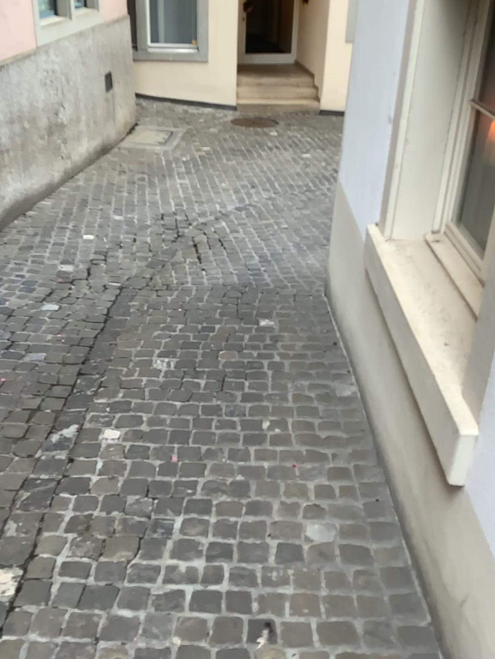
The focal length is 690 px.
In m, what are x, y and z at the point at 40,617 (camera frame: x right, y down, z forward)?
(-0.57, 0.80, 1.94)

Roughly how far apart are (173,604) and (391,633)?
599 mm

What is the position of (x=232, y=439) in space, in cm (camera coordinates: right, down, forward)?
(-6, 44, 277)

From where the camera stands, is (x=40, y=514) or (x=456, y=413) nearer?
(x=456, y=413)

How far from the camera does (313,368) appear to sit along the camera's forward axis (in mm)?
3296

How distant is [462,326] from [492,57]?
1.03m

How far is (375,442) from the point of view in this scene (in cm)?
269

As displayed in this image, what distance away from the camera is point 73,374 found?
3.22 metres

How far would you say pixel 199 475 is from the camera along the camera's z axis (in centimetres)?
255

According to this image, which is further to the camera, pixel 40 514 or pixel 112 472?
pixel 112 472

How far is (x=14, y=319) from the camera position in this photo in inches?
147

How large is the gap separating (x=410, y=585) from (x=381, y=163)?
154 centimetres

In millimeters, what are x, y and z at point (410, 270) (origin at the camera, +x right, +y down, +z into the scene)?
(560, -202, 2372)

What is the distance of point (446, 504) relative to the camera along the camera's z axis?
184 cm

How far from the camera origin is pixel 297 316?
385 cm

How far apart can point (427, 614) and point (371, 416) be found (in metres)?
0.90

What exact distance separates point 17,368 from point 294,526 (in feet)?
5.34

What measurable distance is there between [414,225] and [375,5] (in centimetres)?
94

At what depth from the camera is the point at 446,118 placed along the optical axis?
2391mm

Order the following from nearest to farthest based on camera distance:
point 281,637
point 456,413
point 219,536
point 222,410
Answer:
point 456,413, point 281,637, point 219,536, point 222,410

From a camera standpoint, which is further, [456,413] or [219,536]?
[219,536]

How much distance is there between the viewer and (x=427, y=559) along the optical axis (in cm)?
194

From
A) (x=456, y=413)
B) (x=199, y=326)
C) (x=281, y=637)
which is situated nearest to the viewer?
(x=456, y=413)
